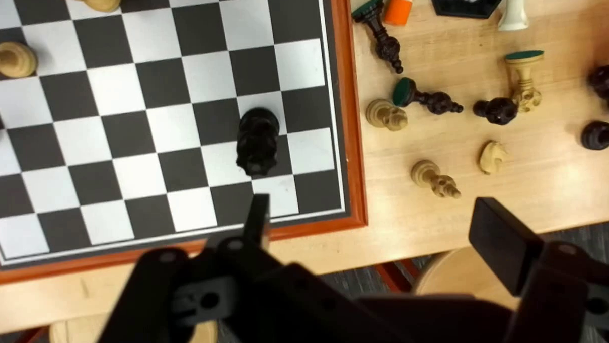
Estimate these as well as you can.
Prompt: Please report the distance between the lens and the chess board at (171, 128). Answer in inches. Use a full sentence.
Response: The distance from the camera to the chess board at (171, 128) is 12.9 inches.

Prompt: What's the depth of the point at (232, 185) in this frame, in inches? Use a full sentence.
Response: By my estimate, the point at (232, 185) is 13.7 inches from the camera.

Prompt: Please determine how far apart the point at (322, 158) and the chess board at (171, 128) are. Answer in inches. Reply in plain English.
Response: Straight-line distance, the point at (322, 158) to the chess board at (171, 128): 5.5 inches.

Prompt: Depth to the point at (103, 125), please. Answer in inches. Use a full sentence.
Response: Measured from the camera, the point at (103, 125) is 12.7 inches away.

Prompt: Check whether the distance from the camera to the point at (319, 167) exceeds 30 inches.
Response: No.

